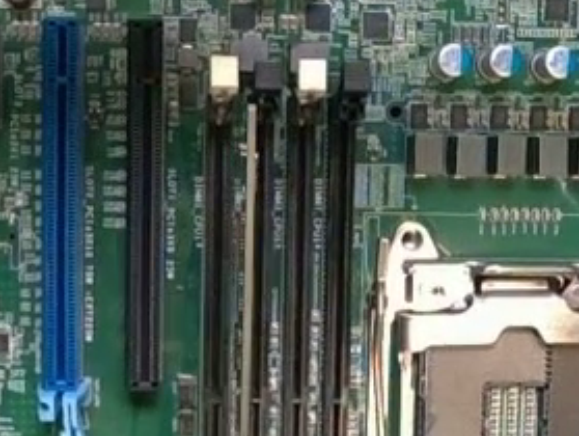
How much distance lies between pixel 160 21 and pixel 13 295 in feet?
0.257

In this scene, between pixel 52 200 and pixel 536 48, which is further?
pixel 536 48

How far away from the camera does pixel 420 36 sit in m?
0.214

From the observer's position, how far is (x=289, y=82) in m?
0.209

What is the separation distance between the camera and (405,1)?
21.3 centimetres

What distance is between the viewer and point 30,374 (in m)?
0.204

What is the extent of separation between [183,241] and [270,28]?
0.059 meters

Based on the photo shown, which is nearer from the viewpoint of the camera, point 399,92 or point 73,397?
point 73,397

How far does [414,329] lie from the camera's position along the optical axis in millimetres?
215

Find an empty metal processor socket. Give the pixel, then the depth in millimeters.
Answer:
[513,412], 223 millimeters

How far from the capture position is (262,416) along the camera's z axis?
0.697 feet

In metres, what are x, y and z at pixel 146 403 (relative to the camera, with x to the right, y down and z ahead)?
(-0.037, 0.048, 0.209)

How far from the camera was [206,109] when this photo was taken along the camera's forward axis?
0.205 metres

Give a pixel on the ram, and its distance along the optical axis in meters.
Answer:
(250,287), 0.207 meters

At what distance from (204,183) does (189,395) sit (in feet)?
0.180

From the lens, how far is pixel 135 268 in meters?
0.203

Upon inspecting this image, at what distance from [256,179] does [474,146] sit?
0.181ft

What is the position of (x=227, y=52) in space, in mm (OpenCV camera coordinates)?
(-16, -42, 207)
